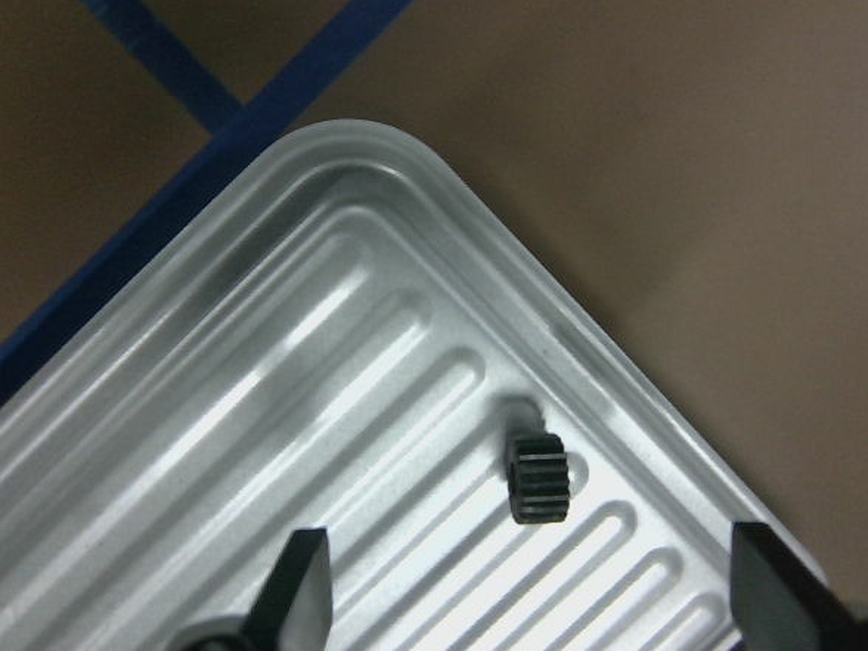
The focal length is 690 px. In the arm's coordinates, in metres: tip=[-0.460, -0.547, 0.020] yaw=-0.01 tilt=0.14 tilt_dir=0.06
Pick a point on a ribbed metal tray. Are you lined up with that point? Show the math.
Ribbed metal tray: pixel (223, 430)
Where the gripper would land: (517, 526)
Gap right in the image ≈ -0.071 m
Gap up in the image ≈ 0.025 m
Image right, in the arm's axes = (cos(yaw), sin(yaw)) = (cos(-0.01), sin(-0.01)) = (1.000, -0.010)
Image up, in the arm's axes = (-sin(yaw), cos(yaw)) = (0.010, 1.000)
Move = gap right · image right + gap up · image up = -0.071 · (1.000, -0.010) + 0.025 · (0.010, 1.000) = (-0.071, 0.026) m
New position = tip + move = (-0.460, -0.547) + (-0.071, 0.026) = (-0.531, -0.521) m
Distance to move = √((-0.071)² + 0.026²) = 0.076 m
Lined up (within 0.02 m)? 0.076 ≥ 0.02, so no
